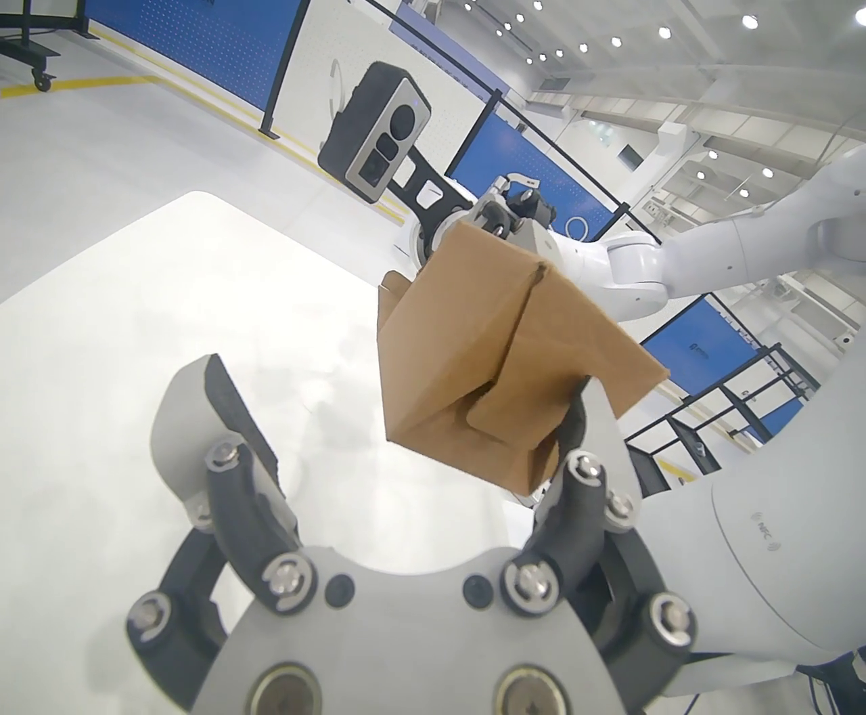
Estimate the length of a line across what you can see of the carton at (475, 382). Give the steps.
Physical size: about 8.0 cm
Opposite edges: (413, 450), (569, 280)
Size in pixels = sqrt((569 - 413)^2 + (450 - 280)^2) = 231 px
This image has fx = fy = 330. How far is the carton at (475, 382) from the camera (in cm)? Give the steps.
Distance = focal length * physical size / size in pixels = 330 * 8.0 / 231 = 11.4 cm
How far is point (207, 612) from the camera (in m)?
0.066
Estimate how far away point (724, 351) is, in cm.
343.1
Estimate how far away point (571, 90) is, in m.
4.848
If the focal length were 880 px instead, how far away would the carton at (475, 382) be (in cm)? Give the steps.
Distance = focal length * physical size / size in pixels = 880 * 8.0 / 231 = 30.5 cm
